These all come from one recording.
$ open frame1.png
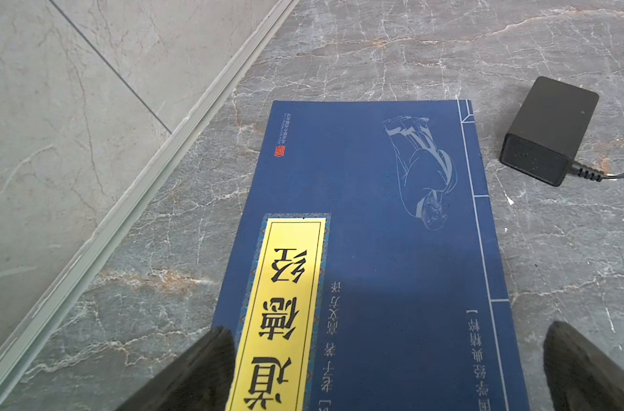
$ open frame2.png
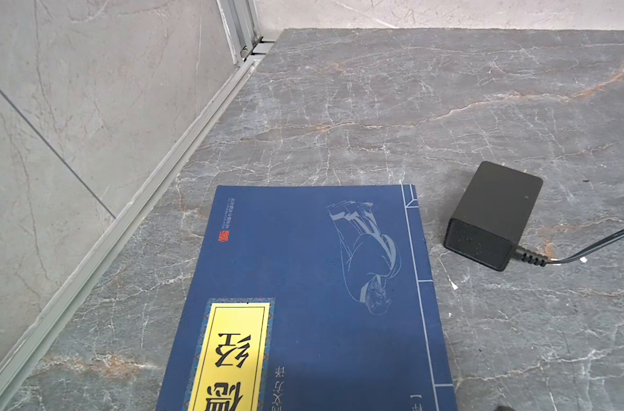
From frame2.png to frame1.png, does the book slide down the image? No
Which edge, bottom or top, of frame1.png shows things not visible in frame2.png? Bottom
